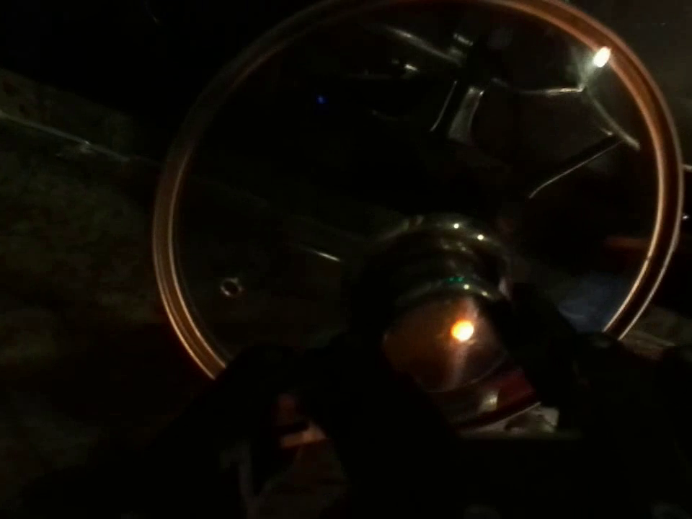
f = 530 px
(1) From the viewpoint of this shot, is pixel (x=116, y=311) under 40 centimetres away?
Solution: Yes.
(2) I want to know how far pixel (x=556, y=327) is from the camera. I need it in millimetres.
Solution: Maybe 137 millimetres.
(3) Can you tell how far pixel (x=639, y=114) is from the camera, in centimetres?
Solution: Pixel (x=639, y=114) sits about 17.1 centimetres away.
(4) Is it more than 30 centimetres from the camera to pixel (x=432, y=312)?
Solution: No.
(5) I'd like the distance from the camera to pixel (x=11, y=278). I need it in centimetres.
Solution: Depth: 24.3 centimetres.
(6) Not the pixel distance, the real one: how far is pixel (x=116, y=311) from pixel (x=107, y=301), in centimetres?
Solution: About 0.6 centimetres apart.
